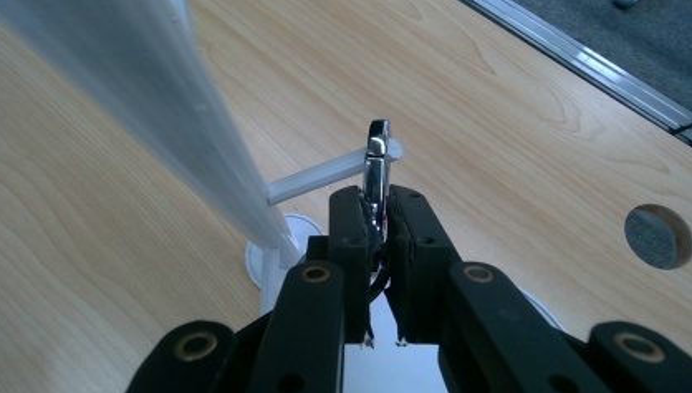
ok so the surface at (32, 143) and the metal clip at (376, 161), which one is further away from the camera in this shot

I'd go with the surface at (32, 143).

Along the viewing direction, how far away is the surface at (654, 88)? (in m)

Depth: 1.071 meters.

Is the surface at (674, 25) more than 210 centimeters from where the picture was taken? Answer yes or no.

No.

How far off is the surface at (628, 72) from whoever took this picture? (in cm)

Its depth is about 108.6 centimeters.

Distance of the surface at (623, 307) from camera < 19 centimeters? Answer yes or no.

No.

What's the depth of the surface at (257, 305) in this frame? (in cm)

I'd say 25.1 centimeters.

